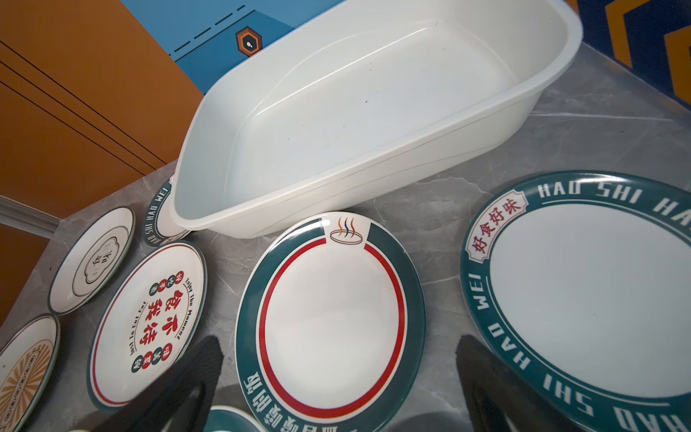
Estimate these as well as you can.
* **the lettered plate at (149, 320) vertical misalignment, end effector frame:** 207 millimetres down
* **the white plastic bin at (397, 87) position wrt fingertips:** 99 millimetres to the right, 76 millimetres up and 357 millimetres forward
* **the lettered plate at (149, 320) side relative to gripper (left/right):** Left
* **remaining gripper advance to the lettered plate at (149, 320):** 188 millimetres
